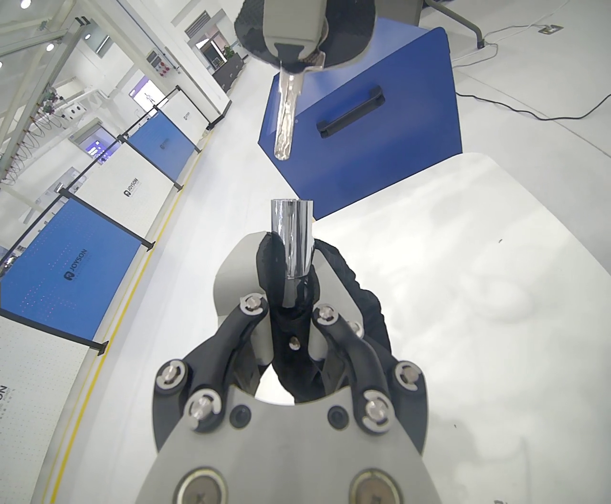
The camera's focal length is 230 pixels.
Tell me the distance from the viewpoint to the lock at 291,238. Report lengths in centimeters. A rough figure will do. Number only.
Answer:
11
Tell me the distance from the viewpoint to the spot at pixel 48,341. Report lengths in centimeters. A rough figure will do. Number only.
Answer:
195
Tell me the distance from the viewpoint to the spot at pixel 149,196. Report lengths in centimeters. A rough figure will do. Number only.
Answer:
350
Tell me the distance from the viewpoint to the spot at pixel 169,355. Report lengths in centimeters. A rough figure will do. Number only.
Answer:
161
Tell me the distance from the viewpoint to the spot at pixel 102,99. Report lengths in centimeters. A rough figure will do. Number only.
Answer:
487
Tell me the distance from the viewpoint to the spot at pixel 141,410. Report lengths in centimeters. A rough figure will do. Number only.
Answer:
146
How much larger is the depth of the spot at pixel 293,163 than that of the spot at pixel 396,286? Report lengths in centimeters. A rough figure will do. Number only.
Answer:
17
